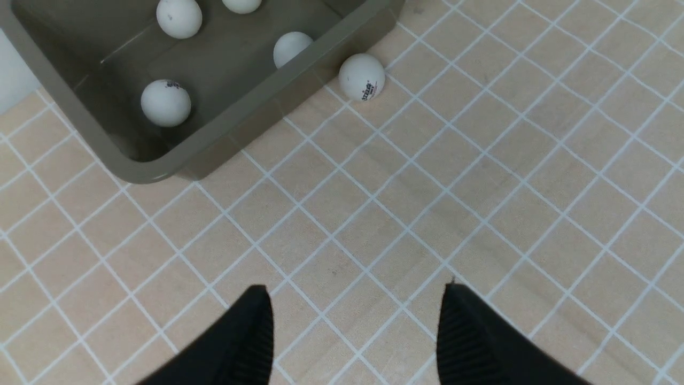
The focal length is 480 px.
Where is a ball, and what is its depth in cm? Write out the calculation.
Position in the image: (362, 71)
Endpoints: (347, 59), (376, 95)
Apparent size = √((376 − 347)² + (95 − 59)²) = 46 px
Real size ≈ 3.9 cm
Distance from the camera = focal length × real size / apparent size = 480 × 3.9 / 46 = 40.7 cm
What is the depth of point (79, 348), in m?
0.370
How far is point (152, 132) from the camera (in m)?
0.427
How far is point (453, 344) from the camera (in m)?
0.102
